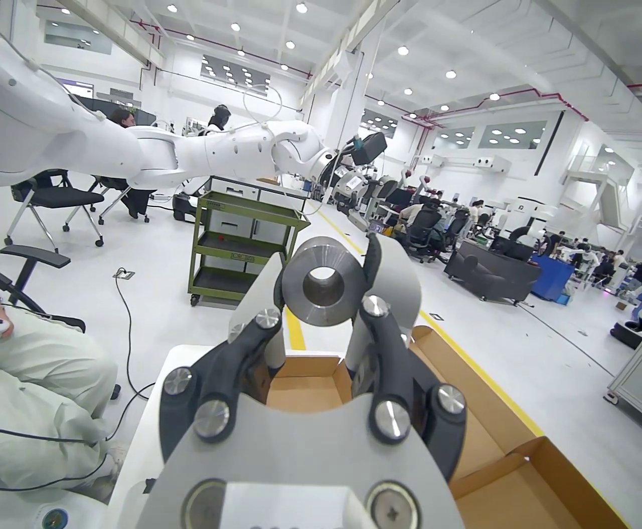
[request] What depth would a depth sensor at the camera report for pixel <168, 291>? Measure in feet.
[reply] 5.6
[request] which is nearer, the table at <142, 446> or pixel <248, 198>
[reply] table at <142, 446>
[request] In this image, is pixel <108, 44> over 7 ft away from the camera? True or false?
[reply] true
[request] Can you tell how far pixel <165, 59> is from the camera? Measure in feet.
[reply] 18.2
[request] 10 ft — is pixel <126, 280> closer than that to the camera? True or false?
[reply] true
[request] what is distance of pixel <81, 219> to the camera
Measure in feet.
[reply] 7.6
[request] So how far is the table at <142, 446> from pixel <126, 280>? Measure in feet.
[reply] 5.5
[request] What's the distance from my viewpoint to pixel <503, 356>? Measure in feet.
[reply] 6.7
